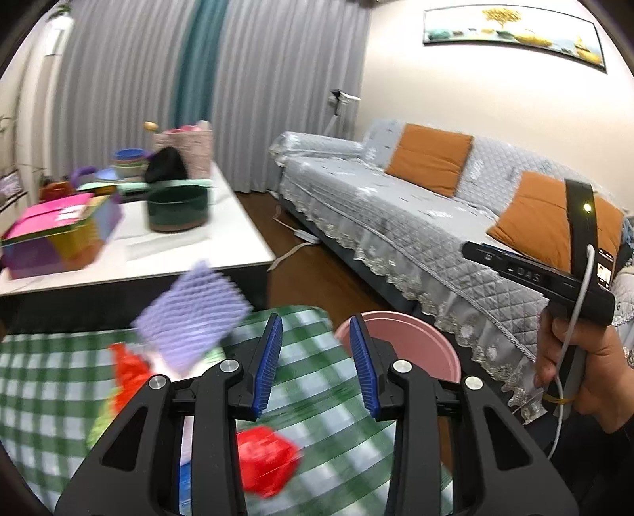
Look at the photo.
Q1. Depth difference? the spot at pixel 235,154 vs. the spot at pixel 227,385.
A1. 1.848 m.

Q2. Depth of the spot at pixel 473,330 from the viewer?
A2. 0.569 m.

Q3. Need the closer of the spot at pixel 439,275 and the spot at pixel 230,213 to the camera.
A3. The spot at pixel 230,213.

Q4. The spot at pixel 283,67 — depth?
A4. 1.657 m.

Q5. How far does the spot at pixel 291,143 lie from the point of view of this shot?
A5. 1.560 m.

